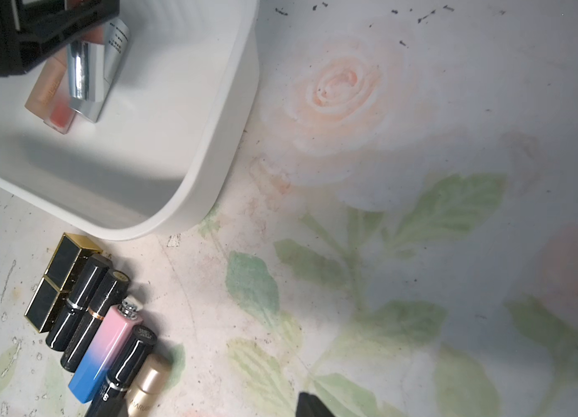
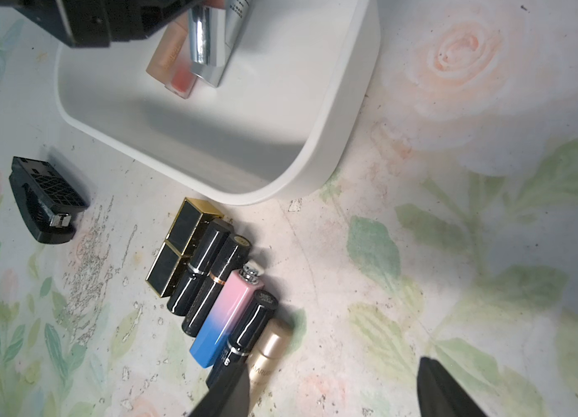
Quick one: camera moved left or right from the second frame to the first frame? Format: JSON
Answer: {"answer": "right"}
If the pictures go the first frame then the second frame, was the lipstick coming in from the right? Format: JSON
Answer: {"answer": "no"}
